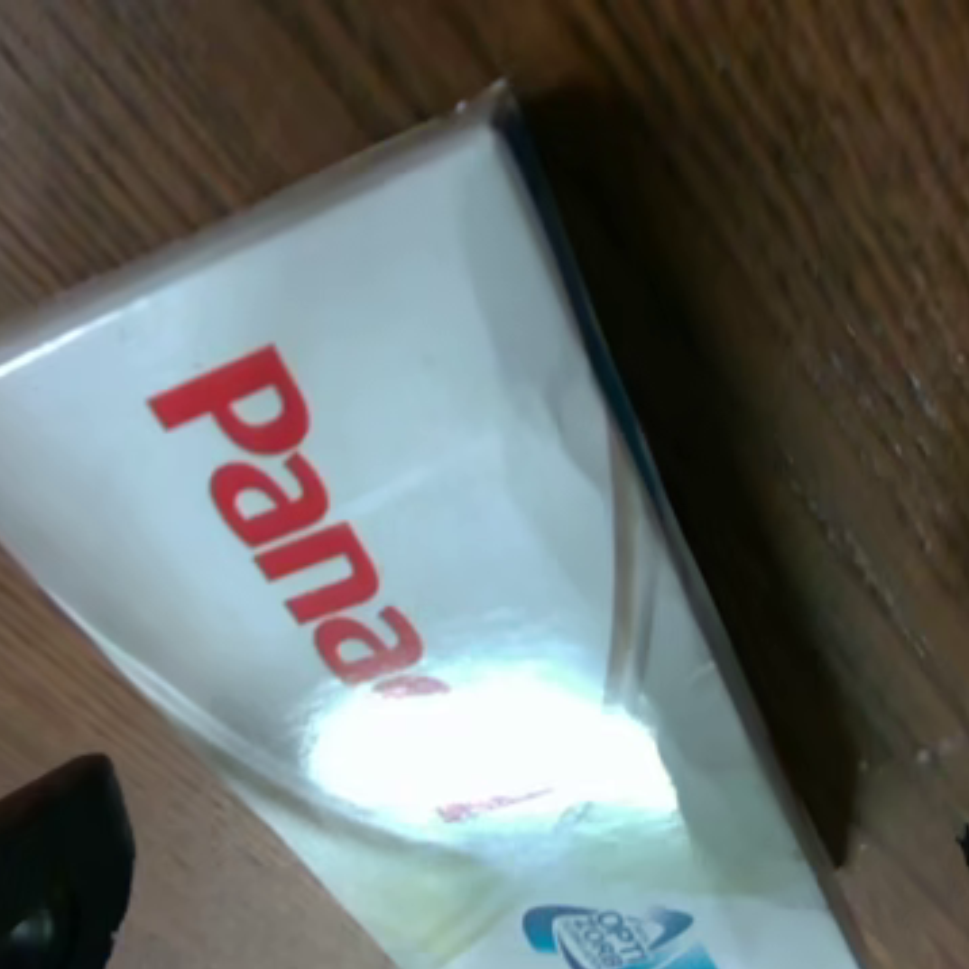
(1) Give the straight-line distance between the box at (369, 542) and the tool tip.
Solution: Something like 43 millimeters.
